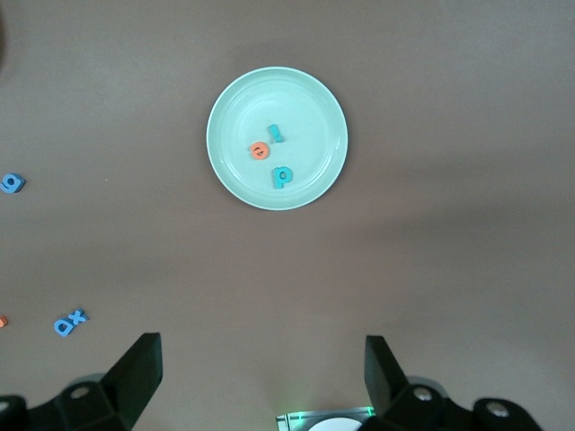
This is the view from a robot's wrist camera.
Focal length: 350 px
Q: teleop here, will the blue plate fit between the pads at 32 cm open? Answer in JSON.
A: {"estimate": true}
